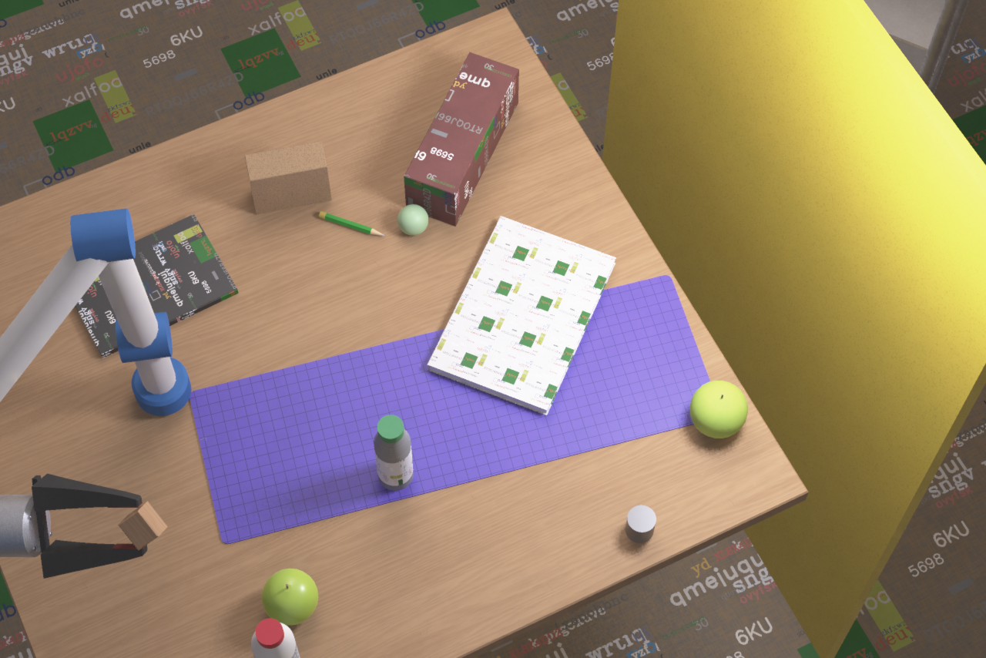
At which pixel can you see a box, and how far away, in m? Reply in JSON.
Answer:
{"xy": [288, 177], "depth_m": 2.283}

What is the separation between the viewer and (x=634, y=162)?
2864mm

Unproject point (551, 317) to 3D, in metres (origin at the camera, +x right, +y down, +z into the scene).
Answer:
(0.073, -0.015, 2.253)

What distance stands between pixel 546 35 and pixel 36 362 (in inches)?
64.73

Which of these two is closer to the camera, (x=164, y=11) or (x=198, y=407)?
(x=198, y=407)

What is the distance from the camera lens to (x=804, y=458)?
2.691 metres

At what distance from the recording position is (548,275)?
2.281 m

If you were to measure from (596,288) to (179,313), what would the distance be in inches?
20.57

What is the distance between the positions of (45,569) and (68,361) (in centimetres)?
43.5

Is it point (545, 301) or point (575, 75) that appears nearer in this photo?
point (545, 301)

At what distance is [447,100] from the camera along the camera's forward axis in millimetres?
2332

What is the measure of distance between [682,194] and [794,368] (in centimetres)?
32.6

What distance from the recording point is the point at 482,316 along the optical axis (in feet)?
7.392

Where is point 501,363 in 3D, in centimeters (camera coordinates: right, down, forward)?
(1.0, 4.2, 222.3)

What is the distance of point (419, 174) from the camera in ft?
7.475

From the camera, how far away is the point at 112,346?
2239 millimetres

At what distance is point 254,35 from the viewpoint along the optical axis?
3.600 m

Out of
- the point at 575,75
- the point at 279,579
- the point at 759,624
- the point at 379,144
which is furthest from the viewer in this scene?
the point at 575,75

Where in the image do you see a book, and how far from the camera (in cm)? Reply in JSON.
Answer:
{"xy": [522, 315], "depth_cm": 225.4}
